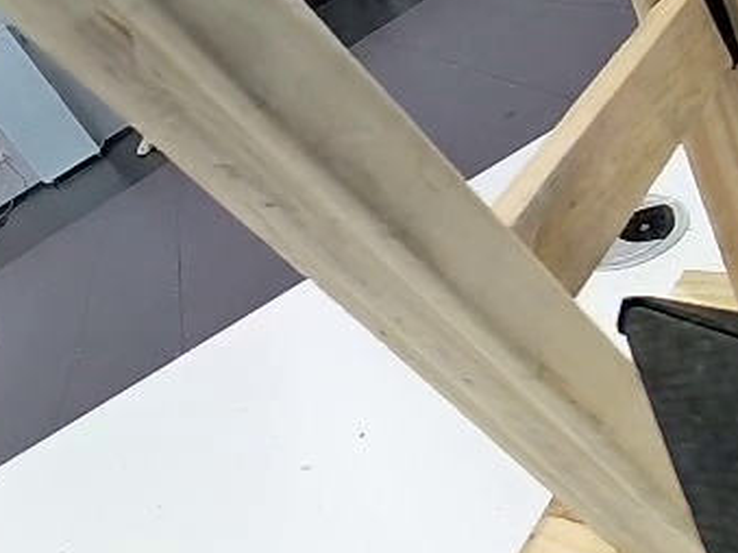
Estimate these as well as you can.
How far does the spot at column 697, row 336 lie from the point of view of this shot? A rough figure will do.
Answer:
The camera is 8 centimetres from the spot at column 697, row 336.
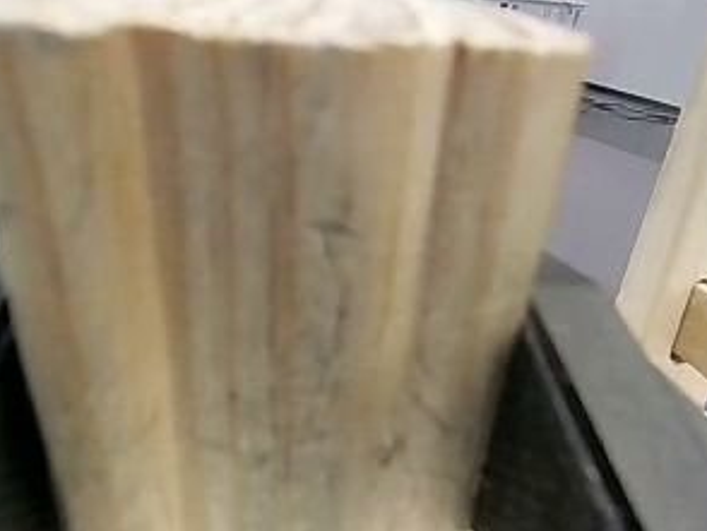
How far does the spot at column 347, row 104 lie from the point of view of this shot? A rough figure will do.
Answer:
The camera is 5 centimetres from the spot at column 347, row 104.
